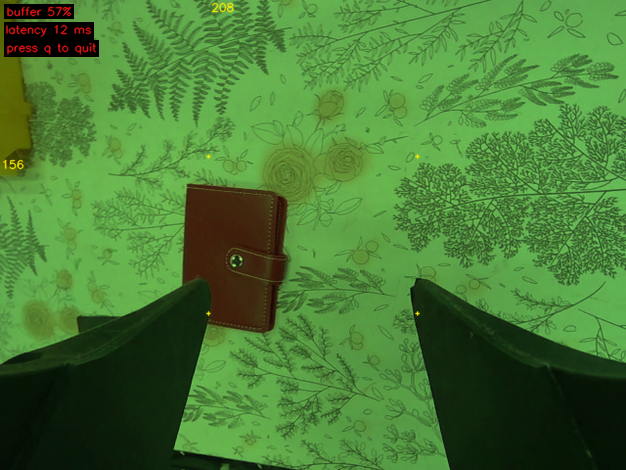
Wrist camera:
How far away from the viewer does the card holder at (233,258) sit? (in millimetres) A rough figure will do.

approximately 278 mm

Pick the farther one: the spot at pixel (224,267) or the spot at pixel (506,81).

the spot at pixel (224,267)

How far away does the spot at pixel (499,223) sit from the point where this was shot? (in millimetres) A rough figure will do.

approximately 244 mm

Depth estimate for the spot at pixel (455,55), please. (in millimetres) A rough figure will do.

approximately 237 mm

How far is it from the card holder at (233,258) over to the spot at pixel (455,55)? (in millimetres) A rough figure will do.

approximately 199 mm

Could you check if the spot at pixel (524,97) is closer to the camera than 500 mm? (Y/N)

Y

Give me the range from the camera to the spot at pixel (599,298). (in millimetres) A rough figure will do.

approximately 233 mm

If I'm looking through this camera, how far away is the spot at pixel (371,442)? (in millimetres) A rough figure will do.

approximately 288 mm

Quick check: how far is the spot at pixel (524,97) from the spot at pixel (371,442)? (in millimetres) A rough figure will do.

approximately 260 mm

